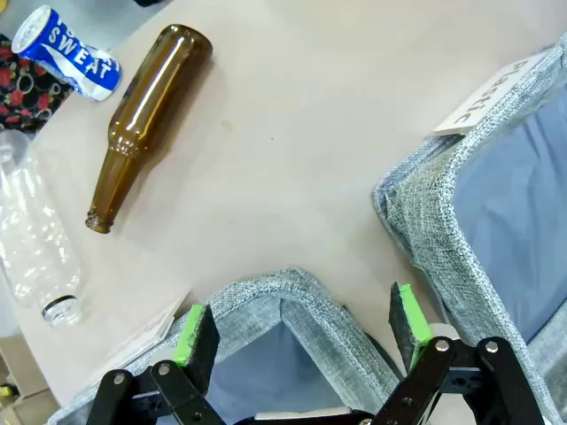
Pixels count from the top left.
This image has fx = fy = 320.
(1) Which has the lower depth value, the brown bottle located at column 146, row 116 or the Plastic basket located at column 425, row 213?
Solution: The Plastic basket
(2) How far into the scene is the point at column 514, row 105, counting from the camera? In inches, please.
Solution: 5.3in
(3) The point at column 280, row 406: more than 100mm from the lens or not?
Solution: Yep
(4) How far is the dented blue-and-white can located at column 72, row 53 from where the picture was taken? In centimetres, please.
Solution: 22.5cm
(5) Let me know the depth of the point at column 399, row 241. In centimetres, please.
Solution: 22.6cm
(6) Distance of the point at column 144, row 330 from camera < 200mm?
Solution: Nope
